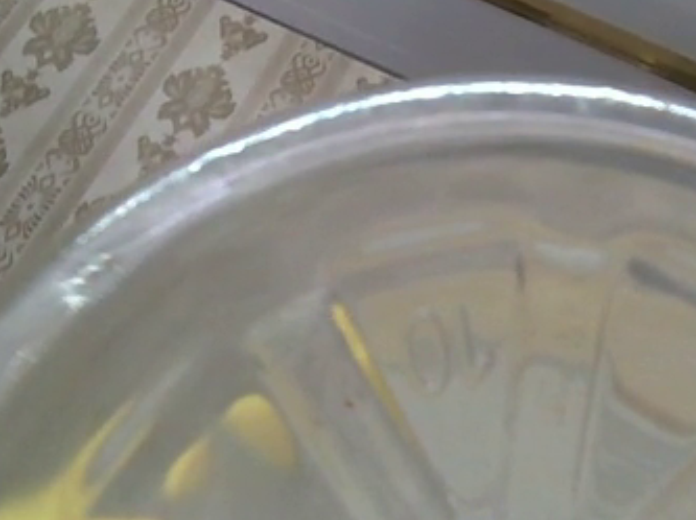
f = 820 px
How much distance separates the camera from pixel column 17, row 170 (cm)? about 73.6 centimeters
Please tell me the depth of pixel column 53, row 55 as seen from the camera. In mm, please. about 763 millimeters
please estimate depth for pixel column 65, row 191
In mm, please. about 727 millimeters
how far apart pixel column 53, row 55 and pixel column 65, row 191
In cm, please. about 13.3 centimeters
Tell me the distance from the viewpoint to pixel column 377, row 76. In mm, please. about 730 millimeters
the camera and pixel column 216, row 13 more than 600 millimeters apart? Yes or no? yes
